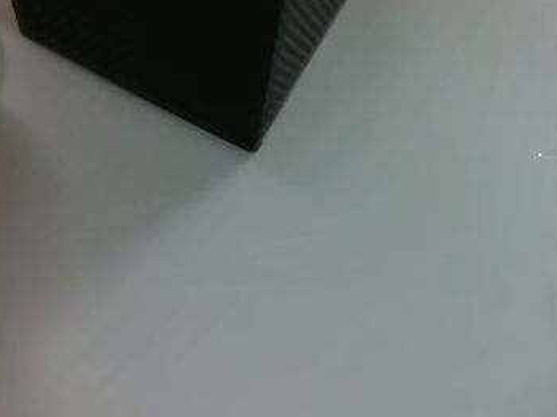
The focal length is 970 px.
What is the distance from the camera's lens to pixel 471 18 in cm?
27.4

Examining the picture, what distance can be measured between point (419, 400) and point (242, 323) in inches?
1.80

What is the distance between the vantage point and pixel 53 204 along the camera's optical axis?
0.242m

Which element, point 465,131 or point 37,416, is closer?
point 37,416

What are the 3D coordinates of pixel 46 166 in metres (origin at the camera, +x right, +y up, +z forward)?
(-0.058, 0.011, 0.246)

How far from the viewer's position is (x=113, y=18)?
8.89 inches

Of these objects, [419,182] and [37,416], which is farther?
[419,182]

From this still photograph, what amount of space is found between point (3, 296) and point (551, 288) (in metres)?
0.134

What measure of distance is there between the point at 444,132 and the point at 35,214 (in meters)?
0.108

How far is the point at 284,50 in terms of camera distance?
215 millimetres

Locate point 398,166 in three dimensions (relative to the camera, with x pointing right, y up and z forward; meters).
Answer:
(0.032, 0.011, 0.254)

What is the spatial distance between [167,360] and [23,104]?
77mm

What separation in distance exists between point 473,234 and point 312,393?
2.33 inches

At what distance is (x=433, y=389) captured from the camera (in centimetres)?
23.2

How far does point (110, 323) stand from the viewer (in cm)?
23.2

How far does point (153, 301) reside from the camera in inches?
9.23

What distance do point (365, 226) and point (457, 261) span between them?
0.99 inches

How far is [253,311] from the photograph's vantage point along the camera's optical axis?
236mm

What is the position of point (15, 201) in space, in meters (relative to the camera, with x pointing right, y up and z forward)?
(-0.064, 0.002, 0.242)

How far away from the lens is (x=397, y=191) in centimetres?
25.1
